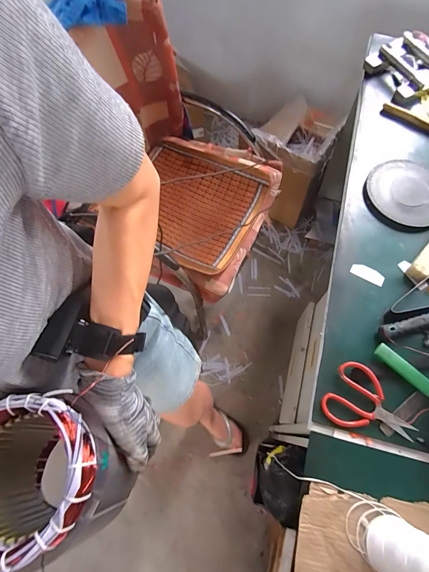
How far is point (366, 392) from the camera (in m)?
0.521
